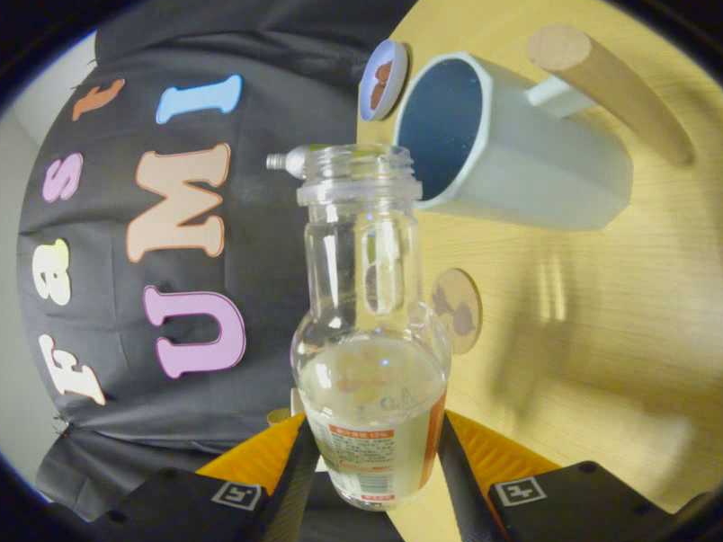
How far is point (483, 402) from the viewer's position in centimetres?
20.4

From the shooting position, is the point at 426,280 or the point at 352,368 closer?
the point at 352,368

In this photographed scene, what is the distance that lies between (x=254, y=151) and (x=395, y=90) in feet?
1.558

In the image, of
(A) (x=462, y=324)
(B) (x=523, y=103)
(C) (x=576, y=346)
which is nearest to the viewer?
(B) (x=523, y=103)

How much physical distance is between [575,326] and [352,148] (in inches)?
6.41

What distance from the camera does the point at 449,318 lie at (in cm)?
26.2

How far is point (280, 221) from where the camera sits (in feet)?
2.358

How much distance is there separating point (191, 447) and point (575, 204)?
104.0 cm

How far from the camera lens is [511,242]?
19.9 cm

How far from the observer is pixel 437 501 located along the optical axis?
0.242 metres

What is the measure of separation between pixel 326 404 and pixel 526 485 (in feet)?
0.245

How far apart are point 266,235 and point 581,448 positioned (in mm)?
748

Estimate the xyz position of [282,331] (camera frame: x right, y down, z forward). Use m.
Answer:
(-0.212, 0.180, 0.752)

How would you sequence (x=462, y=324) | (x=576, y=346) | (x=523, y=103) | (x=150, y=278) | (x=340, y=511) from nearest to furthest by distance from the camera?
(x=523, y=103)
(x=576, y=346)
(x=462, y=324)
(x=340, y=511)
(x=150, y=278)

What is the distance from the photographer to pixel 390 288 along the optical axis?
0.311 ft

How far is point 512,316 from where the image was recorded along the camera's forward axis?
192 mm

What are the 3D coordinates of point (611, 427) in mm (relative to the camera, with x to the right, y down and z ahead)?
(141, 98, 97)

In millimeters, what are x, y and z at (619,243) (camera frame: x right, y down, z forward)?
(140, -23, 116)

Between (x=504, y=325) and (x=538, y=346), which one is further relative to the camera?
(x=504, y=325)

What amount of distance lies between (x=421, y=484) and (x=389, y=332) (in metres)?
0.099

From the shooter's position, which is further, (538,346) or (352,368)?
(538,346)

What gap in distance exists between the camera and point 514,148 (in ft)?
0.297

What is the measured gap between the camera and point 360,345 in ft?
0.304
